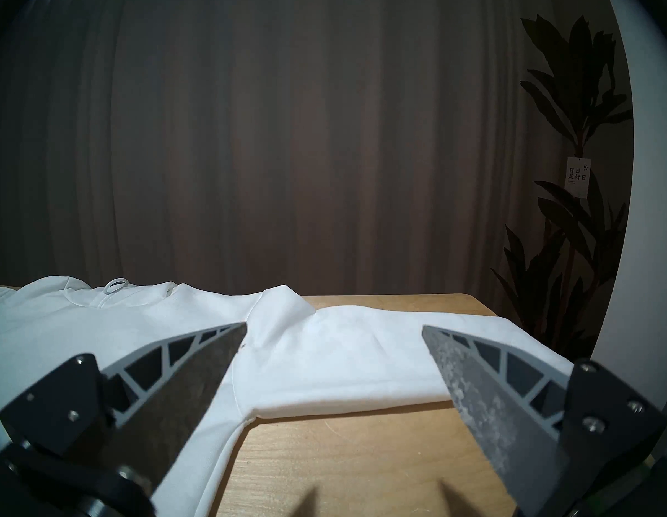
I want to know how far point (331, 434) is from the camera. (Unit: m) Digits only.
0.21
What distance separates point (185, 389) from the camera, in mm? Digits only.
72
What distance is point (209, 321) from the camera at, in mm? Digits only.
354
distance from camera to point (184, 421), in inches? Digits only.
3
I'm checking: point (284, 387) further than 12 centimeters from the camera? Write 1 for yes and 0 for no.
1
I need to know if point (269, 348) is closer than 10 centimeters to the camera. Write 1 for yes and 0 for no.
0
